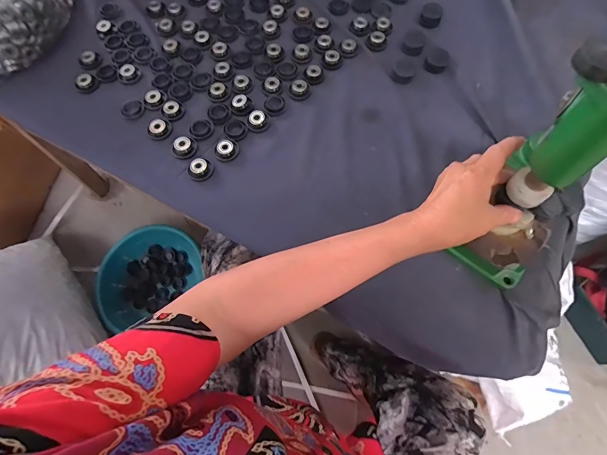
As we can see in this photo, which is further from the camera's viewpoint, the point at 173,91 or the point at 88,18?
the point at 88,18

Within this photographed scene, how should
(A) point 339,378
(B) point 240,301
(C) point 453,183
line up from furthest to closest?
(A) point 339,378, (C) point 453,183, (B) point 240,301

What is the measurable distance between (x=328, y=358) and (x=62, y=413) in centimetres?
58.9

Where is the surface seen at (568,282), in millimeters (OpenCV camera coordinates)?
(532, 111, 732)

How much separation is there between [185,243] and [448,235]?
2.324ft

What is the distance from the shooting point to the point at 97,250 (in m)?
1.005

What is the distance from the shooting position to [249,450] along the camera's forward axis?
285 millimetres

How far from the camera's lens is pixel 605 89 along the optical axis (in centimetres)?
25.1

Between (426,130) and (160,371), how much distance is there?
0.439m

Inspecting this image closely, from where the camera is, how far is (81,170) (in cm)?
89.7

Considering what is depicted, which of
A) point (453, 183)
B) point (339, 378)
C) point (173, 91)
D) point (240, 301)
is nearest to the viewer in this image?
point (240, 301)

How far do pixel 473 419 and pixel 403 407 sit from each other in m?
0.083

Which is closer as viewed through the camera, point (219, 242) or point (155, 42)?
point (219, 242)

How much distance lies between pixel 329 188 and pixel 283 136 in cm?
9.7

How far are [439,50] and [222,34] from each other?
0.337 metres

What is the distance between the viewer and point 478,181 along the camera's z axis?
1.164 ft

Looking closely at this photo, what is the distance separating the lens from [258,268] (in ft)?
1.154

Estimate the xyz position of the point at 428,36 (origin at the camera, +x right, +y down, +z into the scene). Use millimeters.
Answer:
(193, -296, 566)

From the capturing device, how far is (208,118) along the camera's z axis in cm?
51.3

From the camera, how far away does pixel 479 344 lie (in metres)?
0.405

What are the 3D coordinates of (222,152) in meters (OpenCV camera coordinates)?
(-0.108, -0.100, 0.492)

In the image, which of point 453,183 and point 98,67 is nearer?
point 453,183

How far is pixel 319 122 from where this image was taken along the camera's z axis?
0.508m
